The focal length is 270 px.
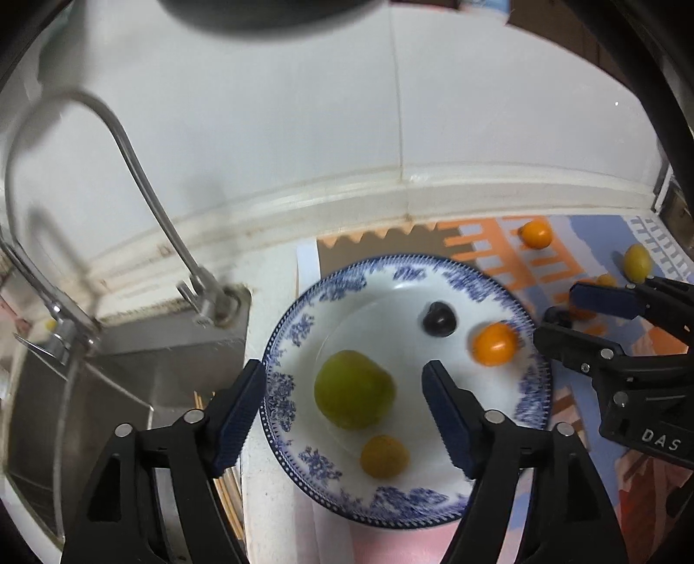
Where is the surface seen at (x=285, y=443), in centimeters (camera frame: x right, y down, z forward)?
(-3.7, 9.6, 14.9)

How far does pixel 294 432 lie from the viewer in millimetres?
155

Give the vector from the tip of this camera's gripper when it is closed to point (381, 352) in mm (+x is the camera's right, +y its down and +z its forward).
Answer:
(29, 8, 63)

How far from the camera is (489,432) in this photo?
0.215ft

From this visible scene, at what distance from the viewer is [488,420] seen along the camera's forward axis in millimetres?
69

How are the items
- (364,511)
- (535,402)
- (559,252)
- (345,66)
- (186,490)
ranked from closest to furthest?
(186,490)
(364,511)
(535,402)
(345,66)
(559,252)

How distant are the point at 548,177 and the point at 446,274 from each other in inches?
9.77

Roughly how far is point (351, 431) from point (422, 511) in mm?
72

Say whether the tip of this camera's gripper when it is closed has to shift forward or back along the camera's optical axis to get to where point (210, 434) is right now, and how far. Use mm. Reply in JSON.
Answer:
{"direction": "back", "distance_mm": 64}

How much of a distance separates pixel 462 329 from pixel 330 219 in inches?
7.14

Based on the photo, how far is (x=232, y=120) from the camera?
199mm

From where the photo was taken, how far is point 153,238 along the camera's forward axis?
27.4 centimetres

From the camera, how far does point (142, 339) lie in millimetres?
257

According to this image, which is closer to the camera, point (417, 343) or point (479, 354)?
point (479, 354)

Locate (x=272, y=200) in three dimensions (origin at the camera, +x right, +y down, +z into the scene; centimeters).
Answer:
(-7.8, -10.3, 27.2)

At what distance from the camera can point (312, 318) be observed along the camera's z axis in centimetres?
21.4

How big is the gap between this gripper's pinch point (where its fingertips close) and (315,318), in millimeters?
87

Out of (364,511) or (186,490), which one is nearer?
(186,490)

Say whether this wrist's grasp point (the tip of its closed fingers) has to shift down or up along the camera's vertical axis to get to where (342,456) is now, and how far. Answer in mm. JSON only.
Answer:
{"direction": "down", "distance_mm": 66}

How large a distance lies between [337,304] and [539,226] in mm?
236

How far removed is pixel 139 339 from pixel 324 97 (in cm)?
34.1

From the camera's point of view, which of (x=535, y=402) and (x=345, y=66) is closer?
(x=535, y=402)

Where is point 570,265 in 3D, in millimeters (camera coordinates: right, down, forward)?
(258, -33, 220)

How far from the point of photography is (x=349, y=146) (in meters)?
0.240

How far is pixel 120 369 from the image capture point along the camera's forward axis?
270mm

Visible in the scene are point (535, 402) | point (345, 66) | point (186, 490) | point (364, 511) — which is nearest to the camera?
point (186, 490)

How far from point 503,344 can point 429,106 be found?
23.0 centimetres
